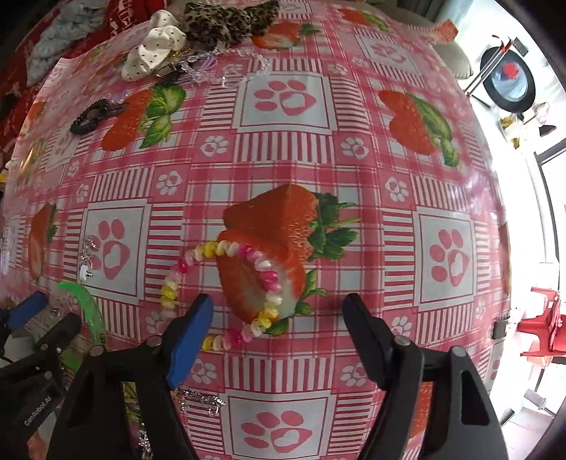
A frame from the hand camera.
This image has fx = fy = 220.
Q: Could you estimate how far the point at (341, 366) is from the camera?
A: ~115 millimetres
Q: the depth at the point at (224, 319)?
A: ~120 millimetres
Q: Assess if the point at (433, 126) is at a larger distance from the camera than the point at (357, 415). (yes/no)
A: Yes
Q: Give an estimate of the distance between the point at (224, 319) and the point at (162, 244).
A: ~61 millimetres
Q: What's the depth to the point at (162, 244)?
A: ~126 millimetres
